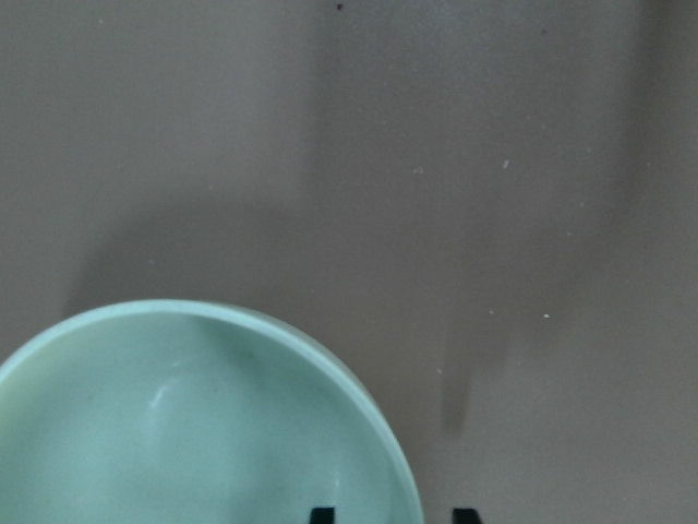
Query: How far back from the lens is the spot at pixel (544, 460), in mm?
Result: 183 millimetres
Query: Please report the distance between the lens and the bowl at (196, 426). Report lengths in mm.
Result: 188 millimetres
Query: What depth would a depth sensor at the camera report for the spot at pixel (672, 449), in mm?
Result: 179 millimetres
Query: Calculate the distance from the spot at pixel (336, 354) to the bowl at (196, 426). Report lengths in mm.
Result: 59 millimetres
Query: Give an estimate of the distance between the spot at pixel (606, 271) and the spot at pixel (683, 202). Report lengths in mm.
Result: 34 millimetres
